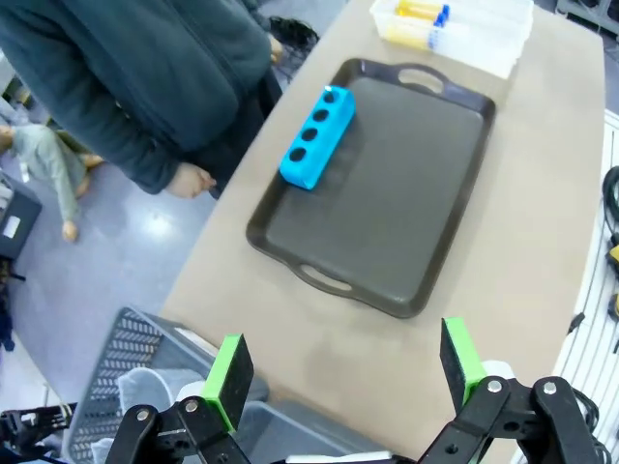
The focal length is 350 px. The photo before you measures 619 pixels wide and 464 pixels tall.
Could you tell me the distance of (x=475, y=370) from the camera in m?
0.100

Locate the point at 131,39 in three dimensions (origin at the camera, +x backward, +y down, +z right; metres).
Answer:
(-0.422, -0.301, -0.273)

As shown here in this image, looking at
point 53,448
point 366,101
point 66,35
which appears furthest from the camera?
point 53,448

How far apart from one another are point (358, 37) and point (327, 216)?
1.317 feet

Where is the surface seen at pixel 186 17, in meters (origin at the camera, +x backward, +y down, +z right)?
(-0.476, -0.363, -0.207)

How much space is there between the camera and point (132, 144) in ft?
1.817

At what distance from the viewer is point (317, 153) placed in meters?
0.523

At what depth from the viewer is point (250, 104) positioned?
28.04 inches

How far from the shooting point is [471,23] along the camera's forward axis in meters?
0.590

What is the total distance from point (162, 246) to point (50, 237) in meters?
1.104

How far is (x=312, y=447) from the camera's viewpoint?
1.419 feet

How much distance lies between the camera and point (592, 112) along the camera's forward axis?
477 mm

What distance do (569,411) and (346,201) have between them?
47.7 cm

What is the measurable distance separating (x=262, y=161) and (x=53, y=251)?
2145mm

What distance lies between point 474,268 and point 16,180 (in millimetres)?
3010

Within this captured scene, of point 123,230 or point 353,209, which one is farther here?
point 123,230

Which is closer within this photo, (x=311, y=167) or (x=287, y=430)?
(x=287, y=430)

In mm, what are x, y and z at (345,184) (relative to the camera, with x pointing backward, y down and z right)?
(-544, -84, 54)

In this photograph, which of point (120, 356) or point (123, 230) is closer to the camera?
point (120, 356)

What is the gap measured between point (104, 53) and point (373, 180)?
474 mm

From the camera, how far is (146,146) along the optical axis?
0.579 meters

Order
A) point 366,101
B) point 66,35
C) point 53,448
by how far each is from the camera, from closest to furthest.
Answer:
point 66,35 < point 366,101 < point 53,448

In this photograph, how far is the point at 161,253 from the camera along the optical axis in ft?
5.535
